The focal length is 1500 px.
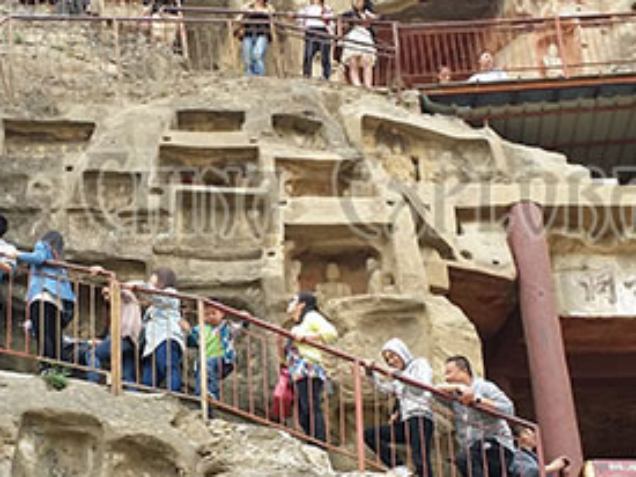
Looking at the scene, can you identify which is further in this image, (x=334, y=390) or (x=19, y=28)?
(x=19, y=28)

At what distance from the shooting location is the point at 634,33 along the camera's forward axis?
21237mm

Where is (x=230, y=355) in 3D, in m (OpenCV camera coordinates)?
(-0.62, 0.82, 10.49)

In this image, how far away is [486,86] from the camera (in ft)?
59.6

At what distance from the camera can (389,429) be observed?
33.6ft

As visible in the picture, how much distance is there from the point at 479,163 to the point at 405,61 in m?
5.60

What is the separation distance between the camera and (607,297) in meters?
14.8

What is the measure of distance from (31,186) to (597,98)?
25.2ft

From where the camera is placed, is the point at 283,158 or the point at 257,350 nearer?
the point at 257,350

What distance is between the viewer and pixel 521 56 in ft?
69.7

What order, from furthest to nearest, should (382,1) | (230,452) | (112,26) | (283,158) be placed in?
(382,1)
(112,26)
(283,158)
(230,452)

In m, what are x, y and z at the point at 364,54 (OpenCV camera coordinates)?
(0.55, -2.20, 17.92)

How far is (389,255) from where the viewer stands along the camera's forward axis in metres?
13.1

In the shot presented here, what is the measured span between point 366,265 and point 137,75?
14.5 ft

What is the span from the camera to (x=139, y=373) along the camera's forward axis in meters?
10.0

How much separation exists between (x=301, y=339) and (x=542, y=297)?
4.74m

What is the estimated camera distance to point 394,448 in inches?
397

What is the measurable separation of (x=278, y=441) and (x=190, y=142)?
5285 millimetres

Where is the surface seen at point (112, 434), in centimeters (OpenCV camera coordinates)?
(-130, 123, 935)

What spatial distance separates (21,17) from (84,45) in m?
1.25

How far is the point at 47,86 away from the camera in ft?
51.7

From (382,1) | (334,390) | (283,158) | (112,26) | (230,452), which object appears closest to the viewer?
(230,452)

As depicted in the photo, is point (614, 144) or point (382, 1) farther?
point (382, 1)
